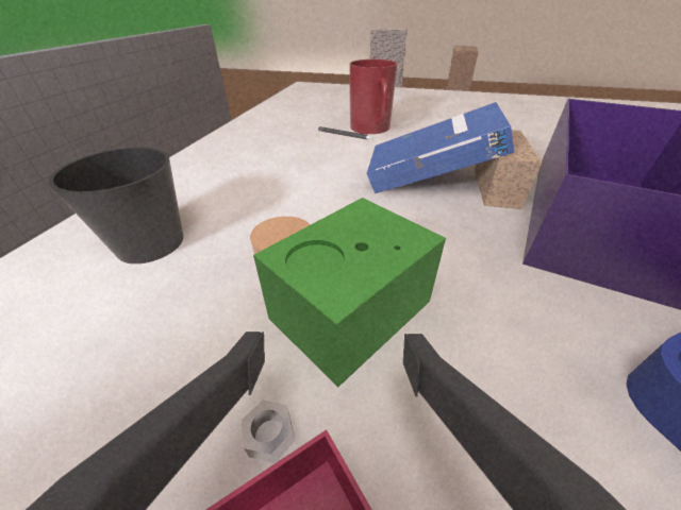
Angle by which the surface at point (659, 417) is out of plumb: 0 degrees
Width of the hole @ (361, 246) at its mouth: 0.9 cm
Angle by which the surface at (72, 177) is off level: 80 degrees
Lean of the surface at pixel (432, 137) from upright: 66 degrees
